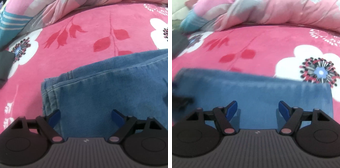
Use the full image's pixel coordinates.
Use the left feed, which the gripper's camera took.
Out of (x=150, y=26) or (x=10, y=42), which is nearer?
(x=150, y=26)

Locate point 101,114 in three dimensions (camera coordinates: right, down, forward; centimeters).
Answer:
(2.9, 5.0, 15.6)

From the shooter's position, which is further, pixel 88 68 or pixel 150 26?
pixel 150 26

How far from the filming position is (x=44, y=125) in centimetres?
7.8

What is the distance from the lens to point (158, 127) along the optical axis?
0.207 feet

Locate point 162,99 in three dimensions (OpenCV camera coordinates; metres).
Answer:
(0.154, 0.029, 0.141)

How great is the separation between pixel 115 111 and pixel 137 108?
0.06 meters

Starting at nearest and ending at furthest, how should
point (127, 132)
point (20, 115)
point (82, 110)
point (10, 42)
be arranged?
point (127, 132)
point (82, 110)
point (20, 115)
point (10, 42)

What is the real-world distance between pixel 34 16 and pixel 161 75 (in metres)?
0.46

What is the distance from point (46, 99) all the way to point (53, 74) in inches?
3.16

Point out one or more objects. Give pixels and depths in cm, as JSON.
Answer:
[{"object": "pink blanket", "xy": [72, 51], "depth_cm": 24.8}]

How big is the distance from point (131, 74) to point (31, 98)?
0.24 metres

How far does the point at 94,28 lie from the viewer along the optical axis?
0.872ft

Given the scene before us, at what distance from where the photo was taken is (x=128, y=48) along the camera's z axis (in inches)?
8.66

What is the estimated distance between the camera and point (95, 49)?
9.32 inches

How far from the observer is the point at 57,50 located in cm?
26.3

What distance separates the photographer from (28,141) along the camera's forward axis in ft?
0.17

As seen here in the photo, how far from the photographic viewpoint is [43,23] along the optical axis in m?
0.32
